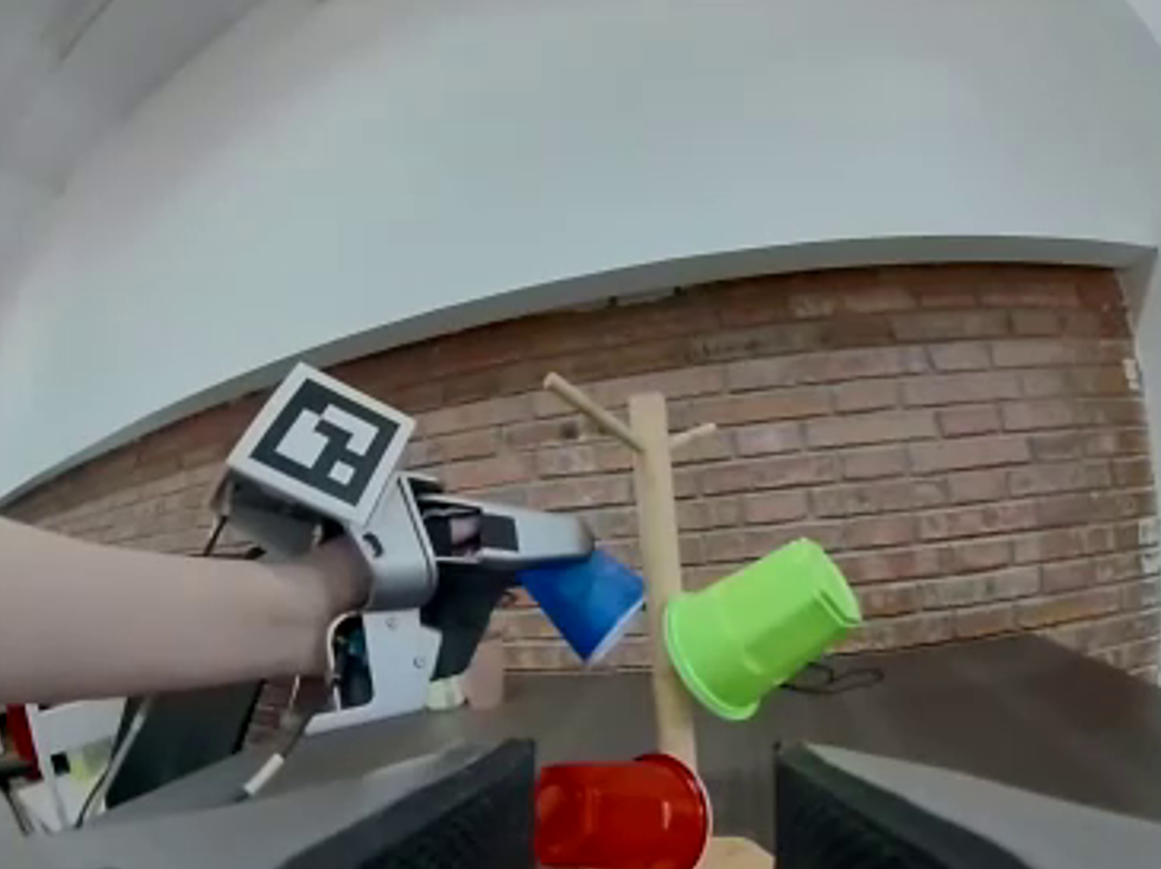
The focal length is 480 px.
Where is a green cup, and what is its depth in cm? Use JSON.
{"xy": [739, 635], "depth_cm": 21.3}
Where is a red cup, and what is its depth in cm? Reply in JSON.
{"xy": [637, 822], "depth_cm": 20.0}
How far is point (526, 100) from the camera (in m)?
0.75
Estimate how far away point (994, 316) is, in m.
0.73
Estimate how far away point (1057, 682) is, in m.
0.50
